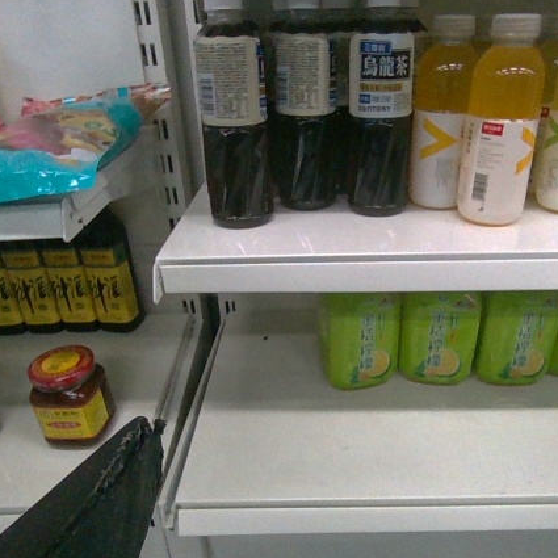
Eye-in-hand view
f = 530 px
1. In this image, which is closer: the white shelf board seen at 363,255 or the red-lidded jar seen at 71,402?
white shelf board
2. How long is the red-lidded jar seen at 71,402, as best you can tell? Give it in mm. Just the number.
120
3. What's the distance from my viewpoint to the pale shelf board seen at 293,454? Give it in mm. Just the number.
632
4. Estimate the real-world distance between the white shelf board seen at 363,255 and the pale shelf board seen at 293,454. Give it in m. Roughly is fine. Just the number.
0.28
